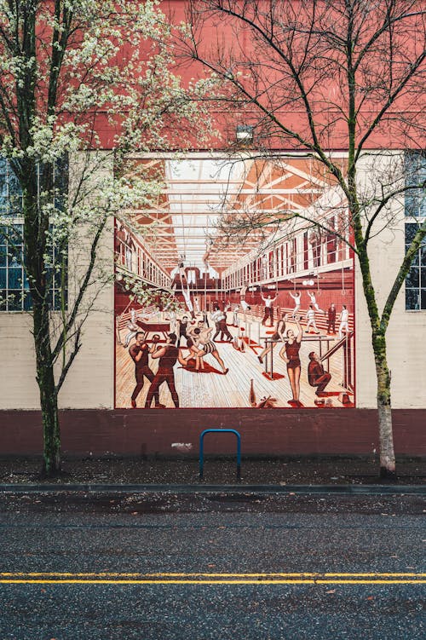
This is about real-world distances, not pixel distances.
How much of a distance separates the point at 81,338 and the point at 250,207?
4661 mm

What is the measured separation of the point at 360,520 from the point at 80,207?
6.58m

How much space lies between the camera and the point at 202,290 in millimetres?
13273

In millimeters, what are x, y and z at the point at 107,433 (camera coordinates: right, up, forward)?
(-2275, -2450, 12727)

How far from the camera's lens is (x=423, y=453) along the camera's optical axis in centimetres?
1270

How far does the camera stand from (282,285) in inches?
516

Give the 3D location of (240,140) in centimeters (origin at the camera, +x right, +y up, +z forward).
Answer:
(53, 341, 1118)

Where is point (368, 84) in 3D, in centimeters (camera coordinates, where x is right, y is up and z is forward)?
(280, 424, 1060)

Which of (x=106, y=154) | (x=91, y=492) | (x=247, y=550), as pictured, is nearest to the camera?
(x=247, y=550)

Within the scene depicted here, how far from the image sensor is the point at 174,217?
516 inches

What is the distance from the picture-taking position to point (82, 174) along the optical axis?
10766 millimetres

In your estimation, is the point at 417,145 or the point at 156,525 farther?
the point at 417,145

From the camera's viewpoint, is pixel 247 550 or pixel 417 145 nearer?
pixel 247 550

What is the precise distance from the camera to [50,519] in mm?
8164

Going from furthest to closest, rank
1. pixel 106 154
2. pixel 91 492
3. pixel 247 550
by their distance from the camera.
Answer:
pixel 106 154 → pixel 91 492 → pixel 247 550

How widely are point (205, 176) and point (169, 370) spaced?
4364 millimetres

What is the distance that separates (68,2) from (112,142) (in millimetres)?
3178

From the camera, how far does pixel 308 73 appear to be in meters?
12.5

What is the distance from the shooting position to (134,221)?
1291 centimetres

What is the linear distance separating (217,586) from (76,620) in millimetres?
1399

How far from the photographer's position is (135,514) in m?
8.47

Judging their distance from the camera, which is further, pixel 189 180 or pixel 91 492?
pixel 189 180

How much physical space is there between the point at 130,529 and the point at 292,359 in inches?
250
